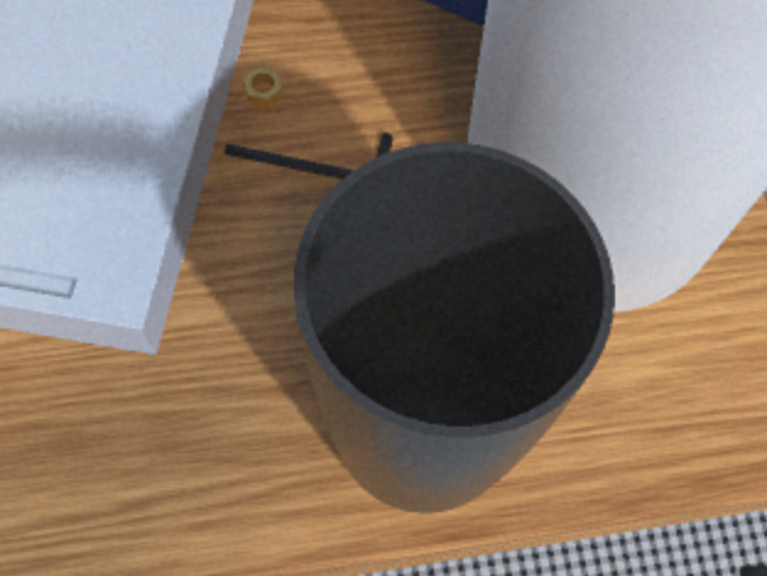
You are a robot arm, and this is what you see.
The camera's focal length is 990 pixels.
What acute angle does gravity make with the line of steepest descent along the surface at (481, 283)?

4°

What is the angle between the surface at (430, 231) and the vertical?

2°

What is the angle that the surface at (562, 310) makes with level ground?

88°

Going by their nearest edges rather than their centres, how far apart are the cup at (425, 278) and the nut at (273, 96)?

10 cm

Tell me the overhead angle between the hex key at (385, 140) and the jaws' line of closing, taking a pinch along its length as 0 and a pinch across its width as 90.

10°

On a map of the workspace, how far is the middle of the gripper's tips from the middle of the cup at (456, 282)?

8 cm

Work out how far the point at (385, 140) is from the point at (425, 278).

9 cm

